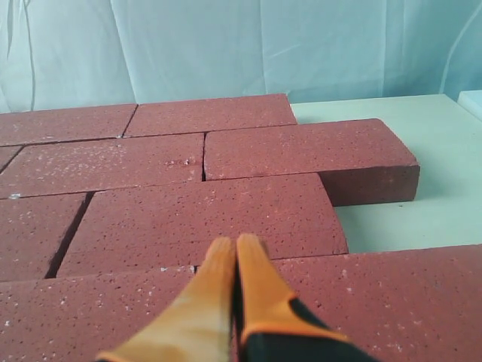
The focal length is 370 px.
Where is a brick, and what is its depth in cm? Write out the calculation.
Location: (365, 166)
Edges: (206, 172), (414, 158)
Apparent size = √((414 - 206)² + (172 - 158)²) = 208 px
Physical size ≈ 22.9 cm
Depth = focal length · physical size / apparent size = 370 · 22.9 / 208 = 40.7 cm
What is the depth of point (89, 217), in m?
0.35
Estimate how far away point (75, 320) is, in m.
0.26
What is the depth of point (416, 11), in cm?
66.0
